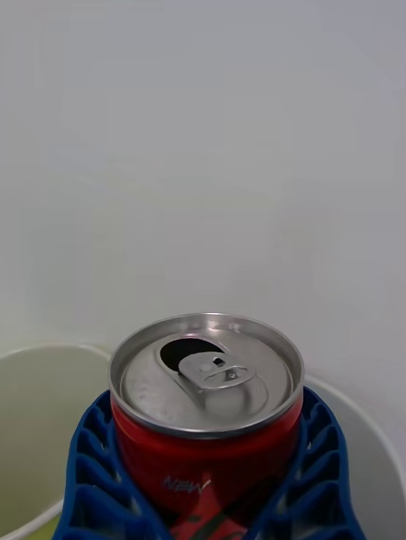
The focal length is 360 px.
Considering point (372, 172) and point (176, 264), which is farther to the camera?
point (176, 264)

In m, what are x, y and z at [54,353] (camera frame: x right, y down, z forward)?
(-0.155, 0.088, 0.376)

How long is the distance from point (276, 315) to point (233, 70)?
0.192 m

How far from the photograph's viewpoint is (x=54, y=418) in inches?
15.49

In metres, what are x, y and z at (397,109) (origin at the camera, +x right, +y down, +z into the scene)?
(0.131, -0.109, 0.239)

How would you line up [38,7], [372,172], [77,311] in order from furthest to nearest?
1. [77,311]
2. [38,7]
3. [372,172]

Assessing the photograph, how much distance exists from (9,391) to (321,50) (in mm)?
418

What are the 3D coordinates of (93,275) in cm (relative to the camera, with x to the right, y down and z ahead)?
(-9.8, 0.4, 32.5)

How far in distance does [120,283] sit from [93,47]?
19.3cm

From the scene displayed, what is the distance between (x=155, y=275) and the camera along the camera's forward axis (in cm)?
31.1

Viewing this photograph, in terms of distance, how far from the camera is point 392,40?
0.753 feet

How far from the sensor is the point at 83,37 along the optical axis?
0.280m

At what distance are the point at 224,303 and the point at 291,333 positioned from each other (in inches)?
2.49

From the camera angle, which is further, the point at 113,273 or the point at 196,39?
the point at 113,273

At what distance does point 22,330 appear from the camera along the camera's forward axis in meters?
0.384

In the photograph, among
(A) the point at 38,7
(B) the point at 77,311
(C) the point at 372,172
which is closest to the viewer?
(C) the point at 372,172

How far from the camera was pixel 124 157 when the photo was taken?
0.955 ft

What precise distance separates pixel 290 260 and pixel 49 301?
0.233 m

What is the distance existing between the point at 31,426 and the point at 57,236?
0.217 m

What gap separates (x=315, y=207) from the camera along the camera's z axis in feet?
0.865

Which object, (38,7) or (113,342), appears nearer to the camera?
(38,7)

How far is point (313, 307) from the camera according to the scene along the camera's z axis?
11.47 inches

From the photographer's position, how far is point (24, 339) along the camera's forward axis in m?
0.390
